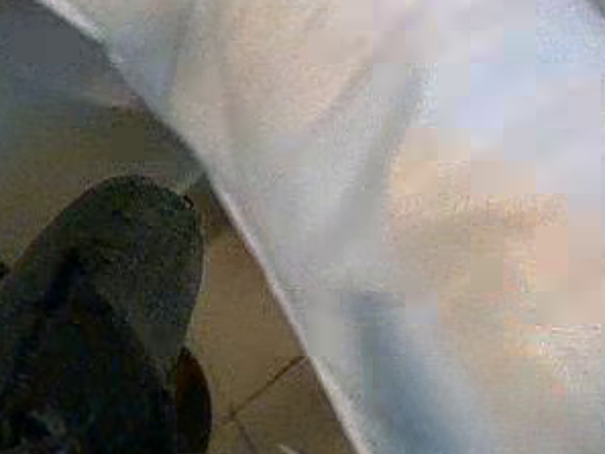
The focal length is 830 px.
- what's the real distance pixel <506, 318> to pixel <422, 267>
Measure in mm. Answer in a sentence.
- A string stretched from pixel <506, 318> to pixel <422, 267> would measure 25 millimetres.
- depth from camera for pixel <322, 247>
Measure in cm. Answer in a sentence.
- Relative to the camera, pixel <322, 247> sits at a depth of 20.1 centimetres.
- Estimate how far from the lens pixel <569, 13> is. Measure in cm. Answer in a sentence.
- In this image, the depth of pixel <569, 13> is roughly 15.7 centimetres.
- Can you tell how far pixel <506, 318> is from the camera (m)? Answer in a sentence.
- Pixel <506, 318> lies at roughly 0.152 metres from the camera.
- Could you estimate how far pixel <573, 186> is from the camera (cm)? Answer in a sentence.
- The z-distance from the camera to pixel <573, 186> is 14.7 centimetres.
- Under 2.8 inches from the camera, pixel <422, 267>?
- No.
